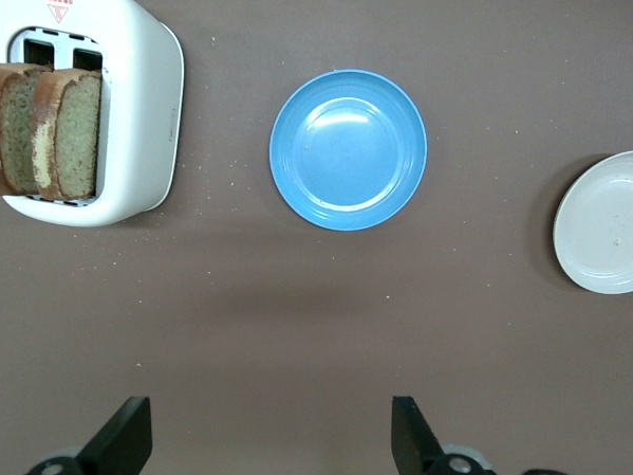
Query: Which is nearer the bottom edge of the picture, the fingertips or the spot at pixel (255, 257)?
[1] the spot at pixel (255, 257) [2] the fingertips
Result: 2
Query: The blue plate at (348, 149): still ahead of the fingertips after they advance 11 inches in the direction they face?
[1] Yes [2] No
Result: 1
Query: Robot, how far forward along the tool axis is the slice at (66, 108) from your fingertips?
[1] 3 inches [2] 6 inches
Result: 2
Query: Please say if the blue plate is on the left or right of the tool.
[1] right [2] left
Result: 1
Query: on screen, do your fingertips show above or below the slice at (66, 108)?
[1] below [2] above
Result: 1
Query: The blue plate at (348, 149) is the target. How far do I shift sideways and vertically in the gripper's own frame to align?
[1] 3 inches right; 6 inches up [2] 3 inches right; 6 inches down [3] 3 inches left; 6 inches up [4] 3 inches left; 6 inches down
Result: 1
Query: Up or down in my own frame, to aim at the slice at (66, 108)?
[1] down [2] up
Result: 2
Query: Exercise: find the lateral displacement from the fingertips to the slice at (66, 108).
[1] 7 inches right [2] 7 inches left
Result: 2
